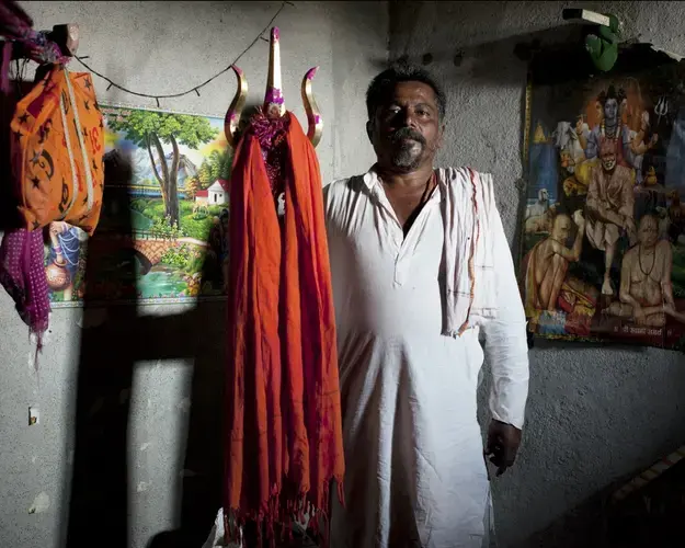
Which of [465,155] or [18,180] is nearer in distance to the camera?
[18,180]

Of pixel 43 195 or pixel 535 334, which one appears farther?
pixel 535 334

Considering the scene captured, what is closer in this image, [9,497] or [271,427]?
[271,427]

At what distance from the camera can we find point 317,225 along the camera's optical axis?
1.49 metres

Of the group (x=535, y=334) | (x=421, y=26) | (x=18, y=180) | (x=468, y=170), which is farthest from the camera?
(x=421, y=26)

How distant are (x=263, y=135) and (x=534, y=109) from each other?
3.37ft

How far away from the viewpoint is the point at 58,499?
1783mm

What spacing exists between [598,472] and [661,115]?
111 centimetres

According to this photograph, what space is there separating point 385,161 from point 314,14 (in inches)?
35.7

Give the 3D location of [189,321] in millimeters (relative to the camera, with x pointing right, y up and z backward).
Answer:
(-523, -163, -2035)

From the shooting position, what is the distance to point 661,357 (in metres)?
1.76

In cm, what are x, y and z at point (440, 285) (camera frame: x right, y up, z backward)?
(26, -3, -159)

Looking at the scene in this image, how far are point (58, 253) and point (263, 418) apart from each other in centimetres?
83

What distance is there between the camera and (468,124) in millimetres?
2232

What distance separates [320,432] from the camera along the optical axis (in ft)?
4.71

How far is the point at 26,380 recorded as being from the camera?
1.73 metres

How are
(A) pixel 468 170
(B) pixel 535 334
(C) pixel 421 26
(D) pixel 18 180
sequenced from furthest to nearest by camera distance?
(C) pixel 421 26, (B) pixel 535 334, (A) pixel 468 170, (D) pixel 18 180

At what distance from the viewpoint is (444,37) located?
2.30 m

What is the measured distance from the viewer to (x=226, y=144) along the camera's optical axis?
6.72 feet

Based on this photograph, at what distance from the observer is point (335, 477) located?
1464 millimetres

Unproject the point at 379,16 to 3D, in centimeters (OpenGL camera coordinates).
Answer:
(16, 107, -248)

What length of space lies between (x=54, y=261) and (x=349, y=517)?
110 centimetres

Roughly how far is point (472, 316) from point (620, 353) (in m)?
0.60
